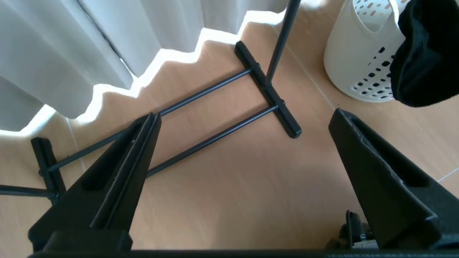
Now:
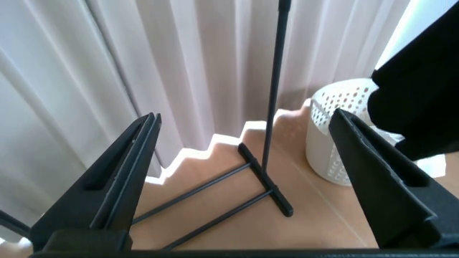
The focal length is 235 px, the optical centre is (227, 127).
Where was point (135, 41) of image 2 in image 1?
out of view
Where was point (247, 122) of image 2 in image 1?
[248, 13]
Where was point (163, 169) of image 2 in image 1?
[135, 78]
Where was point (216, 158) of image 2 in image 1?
[206, 61]
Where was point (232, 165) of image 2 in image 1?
[226, 72]
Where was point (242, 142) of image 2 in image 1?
[240, 40]
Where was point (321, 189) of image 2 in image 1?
[338, 105]
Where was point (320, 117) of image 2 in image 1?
[366, 0]
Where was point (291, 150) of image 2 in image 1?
[305, 53]
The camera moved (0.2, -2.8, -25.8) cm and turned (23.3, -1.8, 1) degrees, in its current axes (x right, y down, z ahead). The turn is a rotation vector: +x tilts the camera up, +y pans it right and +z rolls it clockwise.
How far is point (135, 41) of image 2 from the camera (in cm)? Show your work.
Same point in image 1: out of view, so can't triangulate
Depth by eye ≈ 68.2 cm
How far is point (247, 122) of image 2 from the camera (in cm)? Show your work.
Same point in image 1: (248, 13)
Lens distortion: small
Corrected for the turn = (248, 13) rotated by (-23.3, 1.8, -1) degrees = (252, 116)
Parallax in y = 116 - 122 = -6 px, too small to triangulate
Depth by eye ≈ 128.2 cm
